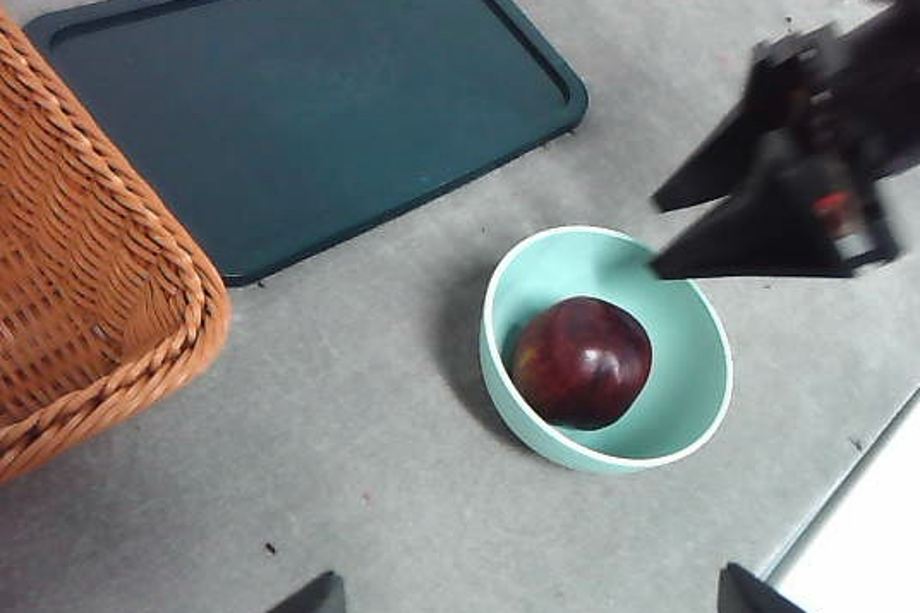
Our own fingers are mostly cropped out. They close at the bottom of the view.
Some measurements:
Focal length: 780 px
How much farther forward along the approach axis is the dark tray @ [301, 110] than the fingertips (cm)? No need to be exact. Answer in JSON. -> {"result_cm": 32}
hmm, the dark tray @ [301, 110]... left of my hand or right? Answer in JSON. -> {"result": "left"}
